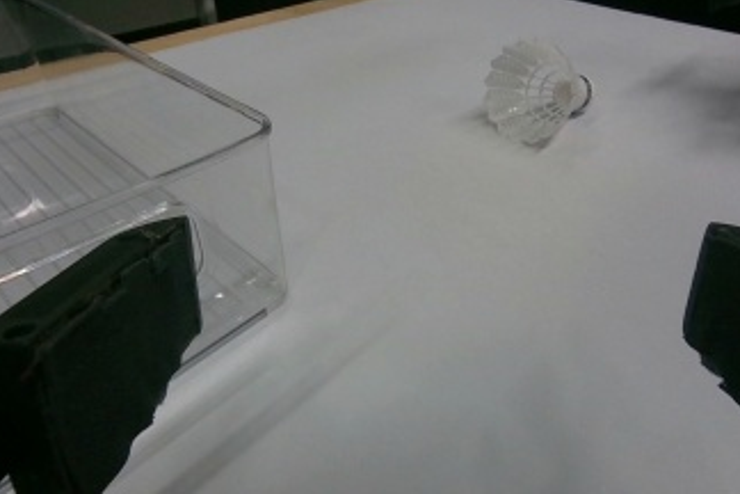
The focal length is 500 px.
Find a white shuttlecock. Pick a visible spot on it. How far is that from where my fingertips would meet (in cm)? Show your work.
Where the fingertips would meet: at (437, 252), depth ~ 11.4 cm
White shuttlecock: at (537, 92), depth ~ 31.7 cm
Ahead = object depth - fingertip depth = 31.7 - 11.4 = 20.3 cm
Right of the fingertips ~ 8.2 cm
Down from the fingertips ~ -8.9 cm
Straight-line distance = sqrt(ahead**2 + right**2 + down**2) = sqrt(20.3**2 + 8.2**2 + (-8.9)**2) = 23.6 cm
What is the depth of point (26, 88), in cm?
32.7
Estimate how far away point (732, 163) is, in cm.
30.7
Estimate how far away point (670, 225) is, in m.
0.257
